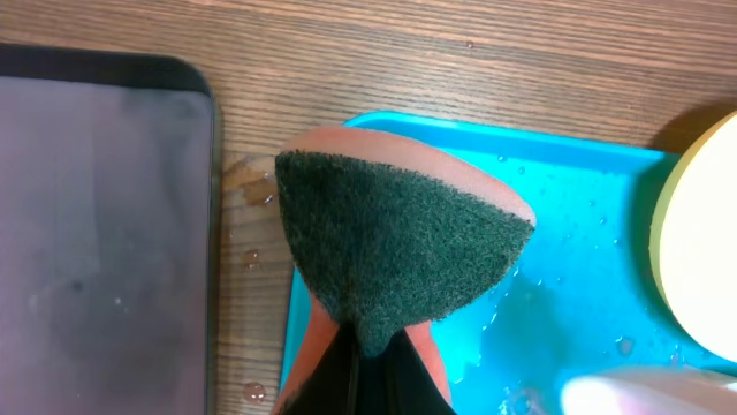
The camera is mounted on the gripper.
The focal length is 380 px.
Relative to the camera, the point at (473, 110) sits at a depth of 10 in.
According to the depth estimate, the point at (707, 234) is 10 in from the camera.
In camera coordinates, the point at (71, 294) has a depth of 9 in.
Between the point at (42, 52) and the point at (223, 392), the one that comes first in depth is the point at (42, 52).
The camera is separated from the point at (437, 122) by 9 in.
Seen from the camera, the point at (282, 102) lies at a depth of 9 in.
